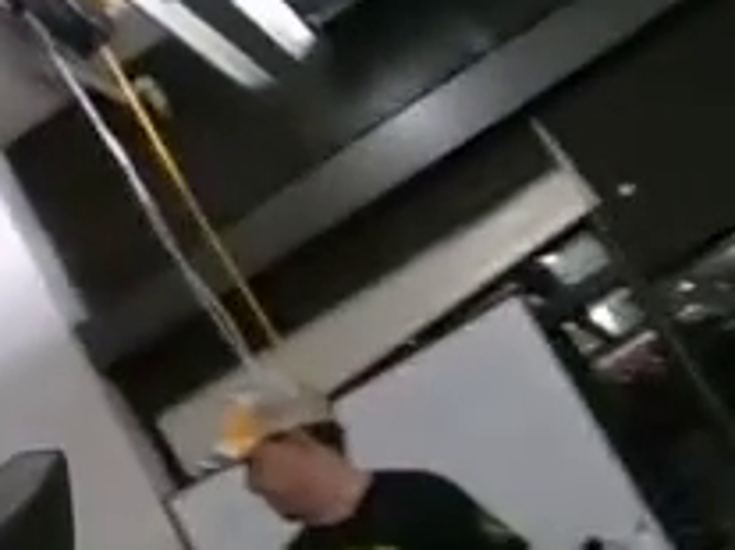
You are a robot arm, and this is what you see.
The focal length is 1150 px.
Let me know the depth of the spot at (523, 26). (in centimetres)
Approximately 347.6 centimetres
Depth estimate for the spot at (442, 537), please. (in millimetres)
Approximately 2205 millimetres
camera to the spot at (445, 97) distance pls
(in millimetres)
Approximately 3489 millimetres
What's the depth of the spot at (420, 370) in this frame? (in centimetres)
Approximately 315.0 centimetres
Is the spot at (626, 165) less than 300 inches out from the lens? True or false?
True
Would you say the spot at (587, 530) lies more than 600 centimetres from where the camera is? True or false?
False
